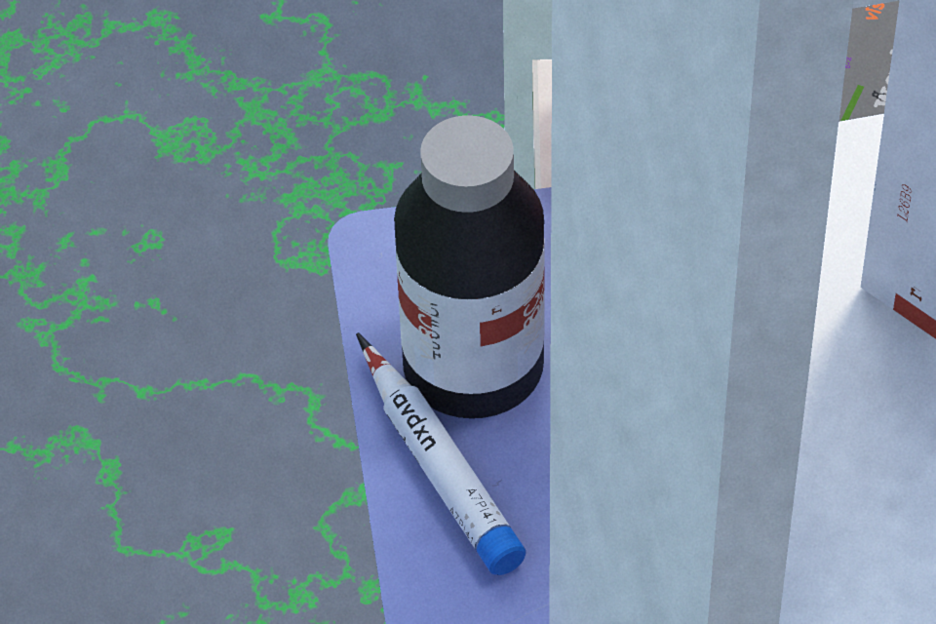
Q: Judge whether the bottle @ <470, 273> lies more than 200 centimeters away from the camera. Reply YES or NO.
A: NO.
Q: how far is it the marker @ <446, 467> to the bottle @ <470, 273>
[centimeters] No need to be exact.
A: 7 centimeters.
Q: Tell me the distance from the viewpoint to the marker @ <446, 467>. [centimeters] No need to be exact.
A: 103 centimeters.
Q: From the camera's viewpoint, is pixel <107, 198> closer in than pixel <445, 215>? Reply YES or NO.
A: NO.
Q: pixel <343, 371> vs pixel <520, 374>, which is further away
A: Pixel <343, 371>.
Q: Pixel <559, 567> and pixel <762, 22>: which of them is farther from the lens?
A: Pixel <559, 567>.
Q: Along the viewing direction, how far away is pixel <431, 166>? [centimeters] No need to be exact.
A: 98 centimeters.
